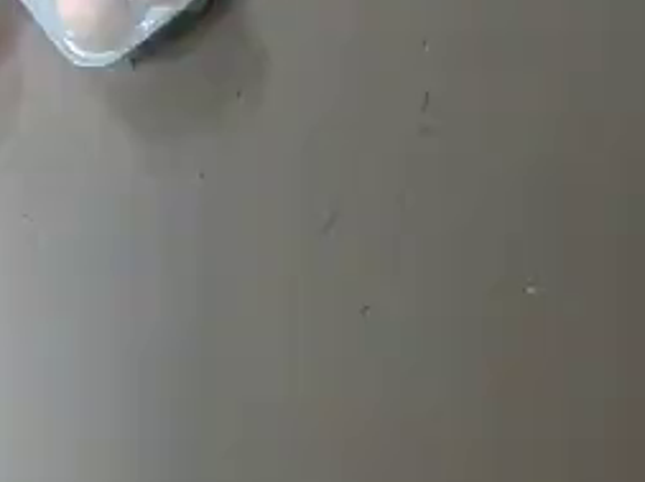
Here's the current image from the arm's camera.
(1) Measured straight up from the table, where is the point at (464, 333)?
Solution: approximately 0.0 centimeters
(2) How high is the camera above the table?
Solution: approximately 61.9 centimeters
